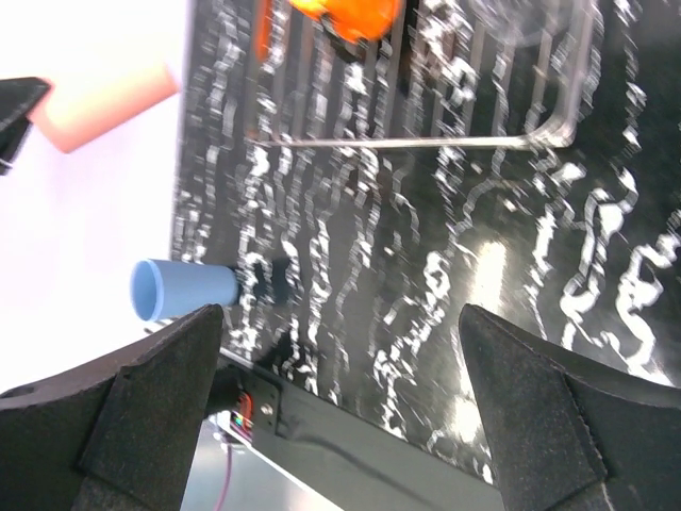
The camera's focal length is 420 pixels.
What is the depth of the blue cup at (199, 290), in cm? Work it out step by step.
True span ≈ 14.6 cm
Endpoints: (131, 290), (237, 290)
Span in pixels = 237 − 131 = 106 px
Distance = focal length × true span / span in pixels = 420 × 14.6 / 106 = 57.8 cm
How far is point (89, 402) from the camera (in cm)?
7.3
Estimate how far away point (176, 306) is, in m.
0.55
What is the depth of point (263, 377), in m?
0.59
